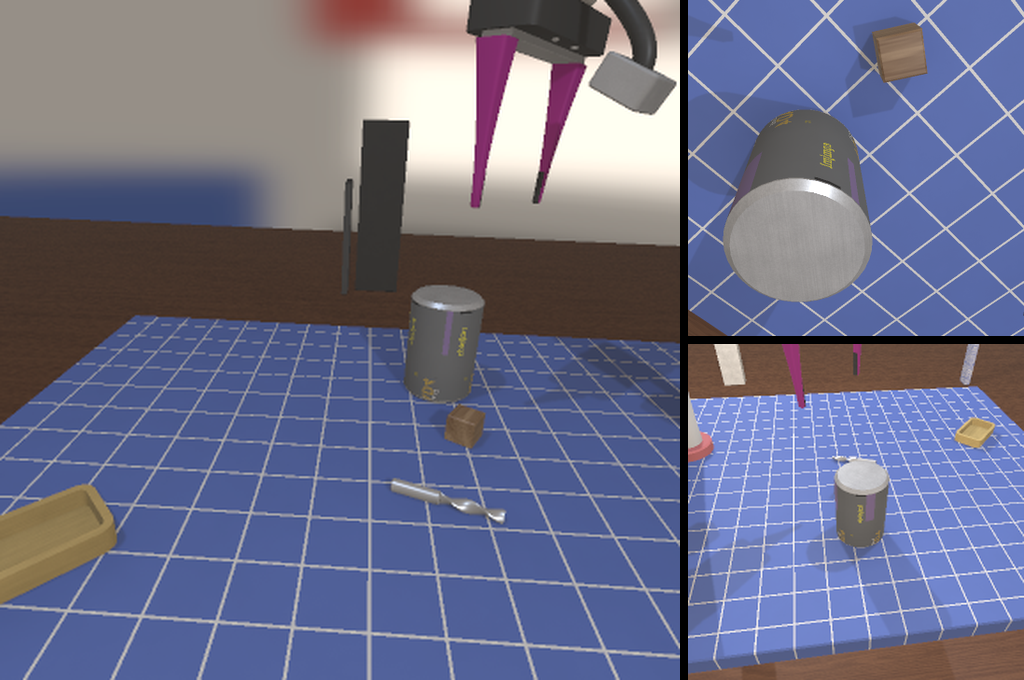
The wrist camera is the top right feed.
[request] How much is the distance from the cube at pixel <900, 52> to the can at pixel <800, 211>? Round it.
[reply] 12 centimeters.
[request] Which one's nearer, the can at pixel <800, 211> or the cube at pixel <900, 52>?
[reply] The can.
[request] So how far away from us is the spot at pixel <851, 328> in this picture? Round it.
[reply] 39 centimeters.
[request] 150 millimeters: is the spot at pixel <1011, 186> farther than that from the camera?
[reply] Yes.
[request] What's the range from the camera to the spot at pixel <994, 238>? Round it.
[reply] 35 centimeters.
